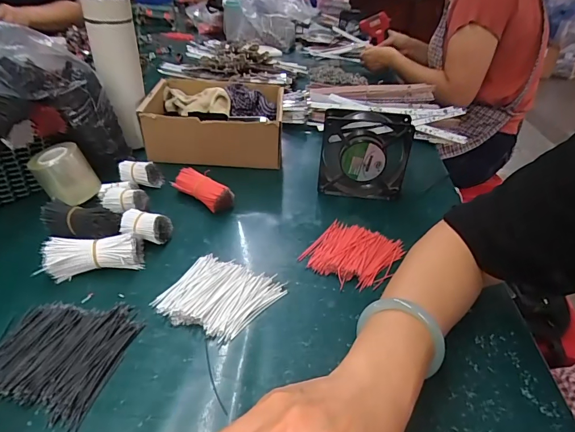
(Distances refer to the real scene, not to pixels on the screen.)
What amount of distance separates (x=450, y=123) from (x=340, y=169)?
34.0cm

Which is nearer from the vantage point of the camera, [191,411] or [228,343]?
[191,411]

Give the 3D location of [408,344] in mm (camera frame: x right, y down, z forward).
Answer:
(85, 91, 269)

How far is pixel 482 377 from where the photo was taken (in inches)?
13.04

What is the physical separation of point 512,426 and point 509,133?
98.5cm

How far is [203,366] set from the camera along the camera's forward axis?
1.067 ft

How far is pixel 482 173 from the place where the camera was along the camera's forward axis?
44.57 inches

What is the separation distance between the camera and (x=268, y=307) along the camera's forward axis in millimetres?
384

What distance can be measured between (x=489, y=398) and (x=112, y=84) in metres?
0.595

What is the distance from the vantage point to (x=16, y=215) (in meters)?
0.485

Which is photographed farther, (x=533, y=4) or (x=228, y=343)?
(x=533, y=4)

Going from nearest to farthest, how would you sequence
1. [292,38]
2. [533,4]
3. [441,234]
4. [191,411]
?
[191,411] < [441,234] < [533,4] < [292,38]

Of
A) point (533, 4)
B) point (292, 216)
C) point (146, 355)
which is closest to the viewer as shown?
point (146, 355)

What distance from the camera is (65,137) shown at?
20.01 inches

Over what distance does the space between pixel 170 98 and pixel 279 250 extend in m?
0.359

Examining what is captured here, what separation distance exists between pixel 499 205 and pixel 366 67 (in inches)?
34.26

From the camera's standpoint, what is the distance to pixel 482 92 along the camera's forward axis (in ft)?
3.264

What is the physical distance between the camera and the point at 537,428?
0.296 meters

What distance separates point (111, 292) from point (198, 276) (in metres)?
0.087

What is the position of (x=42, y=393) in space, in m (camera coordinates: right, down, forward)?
(-0.188, 0.136, 0.292)

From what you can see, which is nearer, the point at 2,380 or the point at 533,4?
the point at 2,380

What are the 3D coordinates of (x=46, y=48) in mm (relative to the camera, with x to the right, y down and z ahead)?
(-277, -193, 438)

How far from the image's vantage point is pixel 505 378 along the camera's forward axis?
331 millimetres
